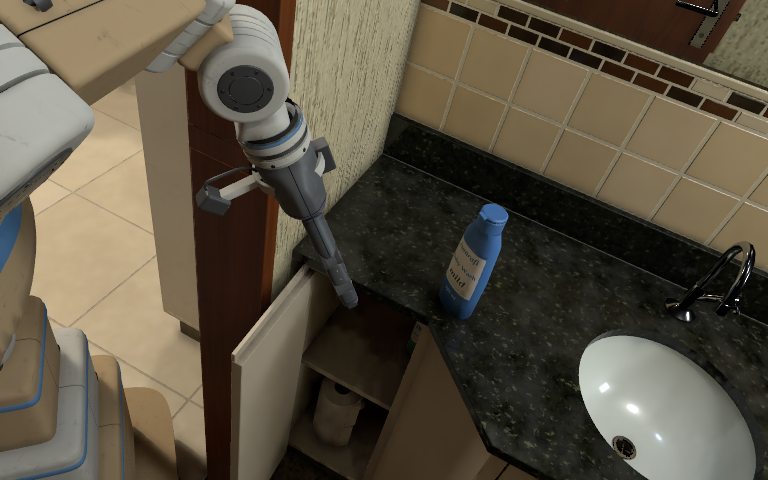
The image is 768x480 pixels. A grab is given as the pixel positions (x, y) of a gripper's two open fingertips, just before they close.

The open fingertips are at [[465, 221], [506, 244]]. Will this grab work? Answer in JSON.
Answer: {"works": true}

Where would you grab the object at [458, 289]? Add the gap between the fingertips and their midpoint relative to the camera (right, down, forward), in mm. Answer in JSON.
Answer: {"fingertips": [[466, 223], [507, 240]], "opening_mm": 59, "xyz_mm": [138, -11, 750]}

